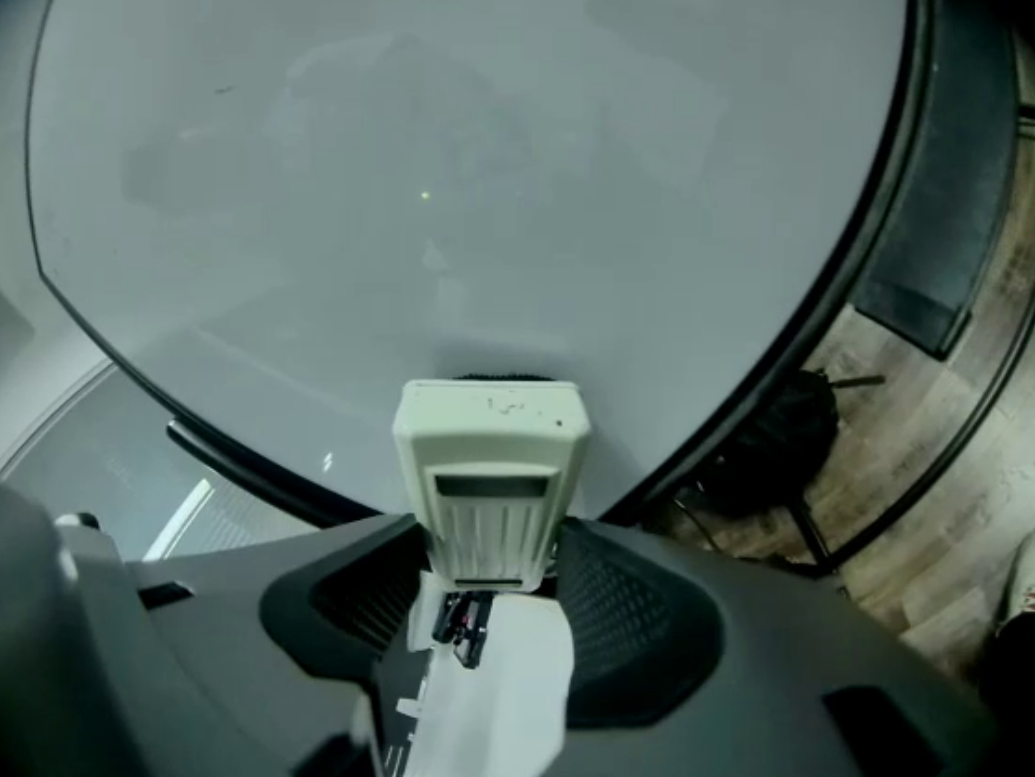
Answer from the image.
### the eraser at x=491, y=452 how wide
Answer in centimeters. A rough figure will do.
Around 5 centimeters across.

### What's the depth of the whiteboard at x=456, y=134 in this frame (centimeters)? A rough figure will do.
It's 6 centimeters away.

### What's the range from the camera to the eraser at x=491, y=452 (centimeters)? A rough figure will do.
Roughly 7 centimeters from the viewpoint.

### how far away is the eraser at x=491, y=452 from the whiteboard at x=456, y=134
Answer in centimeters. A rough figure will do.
My estimate is 8 centimeters.

